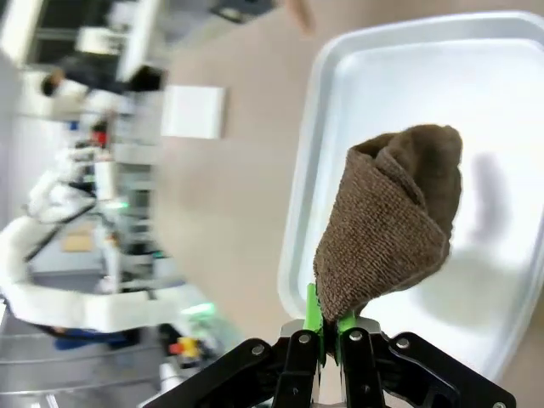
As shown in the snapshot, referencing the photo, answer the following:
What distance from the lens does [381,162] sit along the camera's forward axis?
0.12m

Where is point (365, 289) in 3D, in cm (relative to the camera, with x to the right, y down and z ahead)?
(3.7, 2.9, 11.2)

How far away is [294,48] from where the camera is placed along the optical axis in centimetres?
42.3

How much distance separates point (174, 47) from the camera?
345.8cm

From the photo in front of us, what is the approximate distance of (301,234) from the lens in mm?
401

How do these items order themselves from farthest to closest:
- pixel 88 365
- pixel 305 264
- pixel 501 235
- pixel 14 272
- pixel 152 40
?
pixel 88 365 > pixel 152 40 > pixel 14 272 > pixel 305 264 > pixel 501 235

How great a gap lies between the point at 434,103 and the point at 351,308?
24.2 cm

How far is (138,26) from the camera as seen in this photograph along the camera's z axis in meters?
1.54

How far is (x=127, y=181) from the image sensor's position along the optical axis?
2192 millimetres

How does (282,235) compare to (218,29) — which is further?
(218,29)

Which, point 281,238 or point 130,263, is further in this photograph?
point 130,263

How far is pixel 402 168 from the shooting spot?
4.52 inches

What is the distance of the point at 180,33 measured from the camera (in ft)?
10.69

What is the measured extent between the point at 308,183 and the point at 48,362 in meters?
4.17

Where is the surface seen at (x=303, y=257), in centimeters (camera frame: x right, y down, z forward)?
(4.9, 6.0, 41.0)

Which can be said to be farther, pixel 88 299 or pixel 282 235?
pixel 88 299

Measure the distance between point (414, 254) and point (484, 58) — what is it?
0.766ft

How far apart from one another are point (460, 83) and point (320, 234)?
24.3 cm

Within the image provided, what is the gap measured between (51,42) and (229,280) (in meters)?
6.07

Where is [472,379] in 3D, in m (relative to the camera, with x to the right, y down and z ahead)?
(0.059, 0.048, 0.066)

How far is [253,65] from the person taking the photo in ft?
1.68

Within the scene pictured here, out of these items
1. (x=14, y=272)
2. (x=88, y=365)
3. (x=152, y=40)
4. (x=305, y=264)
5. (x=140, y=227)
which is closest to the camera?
(x=305, y=264)

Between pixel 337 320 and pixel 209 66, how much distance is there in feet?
2.26
